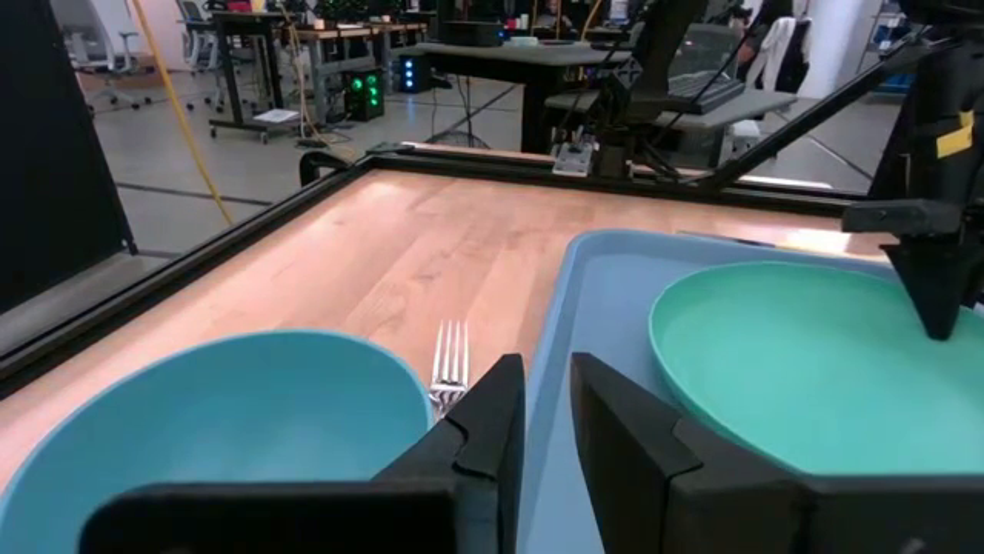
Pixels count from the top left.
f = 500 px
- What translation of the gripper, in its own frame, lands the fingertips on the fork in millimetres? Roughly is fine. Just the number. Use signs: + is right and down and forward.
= [-44, +129, +213]
